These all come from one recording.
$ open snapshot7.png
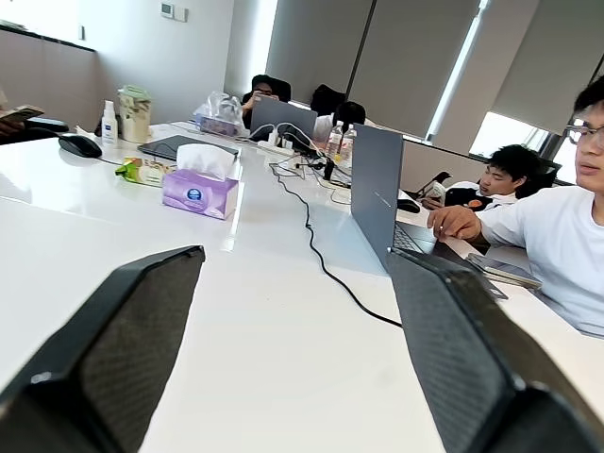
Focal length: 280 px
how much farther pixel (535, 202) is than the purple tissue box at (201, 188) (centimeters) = 25.3
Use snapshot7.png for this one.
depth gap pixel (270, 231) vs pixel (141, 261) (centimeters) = 48.5
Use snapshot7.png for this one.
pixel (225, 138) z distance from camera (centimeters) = 136.6
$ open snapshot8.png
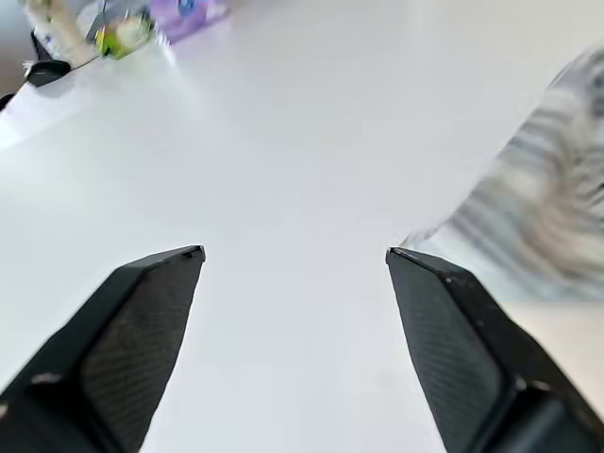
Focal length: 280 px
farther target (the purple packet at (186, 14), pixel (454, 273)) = purple packet at (186, 14)
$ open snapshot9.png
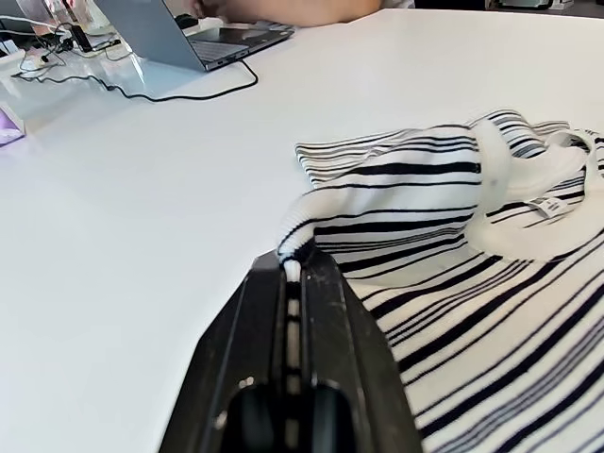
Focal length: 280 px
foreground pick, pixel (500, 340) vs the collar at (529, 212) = pixel (500, 340)
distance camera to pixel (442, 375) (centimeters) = 13.2
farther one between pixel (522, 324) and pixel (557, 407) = pixel (522, 324)
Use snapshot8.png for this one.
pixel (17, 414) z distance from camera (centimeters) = 4.1
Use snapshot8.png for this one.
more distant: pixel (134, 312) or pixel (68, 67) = pixel (68, 67)
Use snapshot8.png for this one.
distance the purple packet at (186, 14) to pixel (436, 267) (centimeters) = 61.5
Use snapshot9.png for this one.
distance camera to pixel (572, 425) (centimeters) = 11.5
